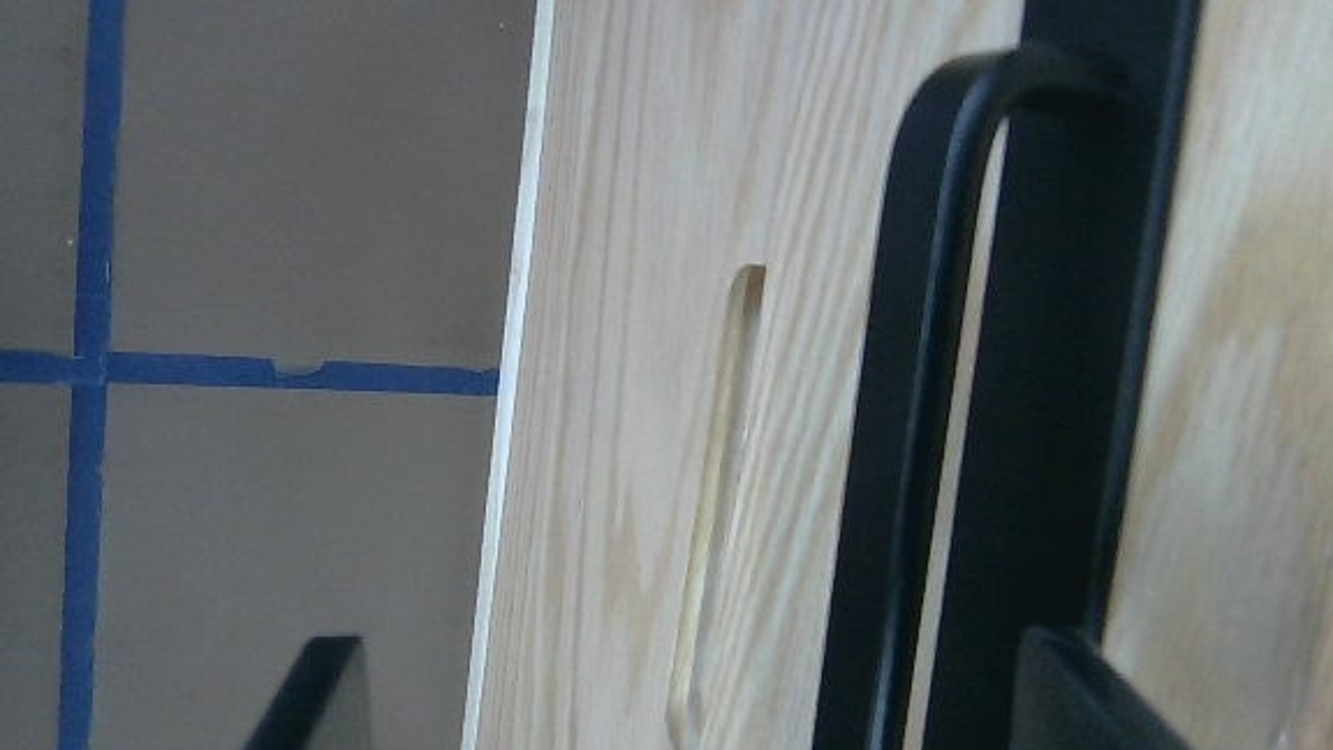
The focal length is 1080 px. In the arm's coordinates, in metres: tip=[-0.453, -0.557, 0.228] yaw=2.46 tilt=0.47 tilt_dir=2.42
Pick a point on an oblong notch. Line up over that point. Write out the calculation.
Oblong notch: pixel (709, 524)
Spot straight below the gripper: (345, 385)
Error right in the image ≈ 0.055 m
Error up in the image ≈ -0.014 m
Image right, in the arm's axes = (cos(yaw), sin(yaw)) = (cos(2.46), sin(2.46)) = (-0.777, 0.630)
Image up, in the arm's axes = (-sin(yaw), cos(yaw)) = (-0.630, -0.777)
Move = error right × image right + error up × image up = 0.055 × (-0.777, 0.630) + (-0.014) × (-0.630, -0.777) = (-0.034, 0.046) m
Goal = tip + move = (-0.453, -0.557) + (-0.034, 0.046) = (-0.487, -0.511) m
Length of the move = √((-0.034)² + 0.046²) = 0.057 m
Lined up to begin with (within 0.02 m)? 0.057 ≥ 0.02, so no
